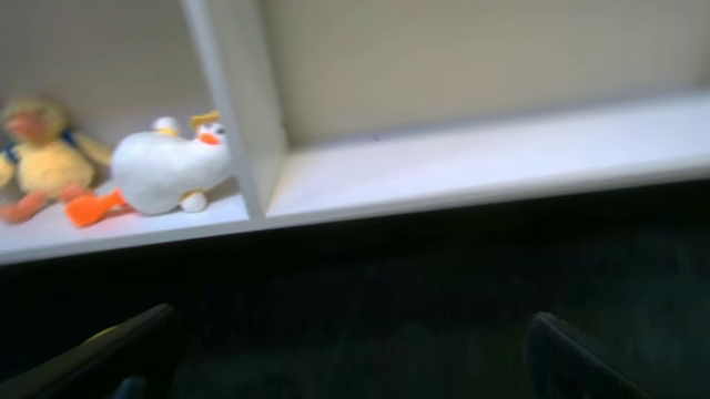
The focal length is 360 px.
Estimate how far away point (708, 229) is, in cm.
31.2
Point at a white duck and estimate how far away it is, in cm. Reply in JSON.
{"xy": [166, 172], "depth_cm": 33.8}
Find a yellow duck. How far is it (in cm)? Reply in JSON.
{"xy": [46, 161], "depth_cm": 40.6}
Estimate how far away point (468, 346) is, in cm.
26.3
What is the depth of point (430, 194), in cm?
32.8
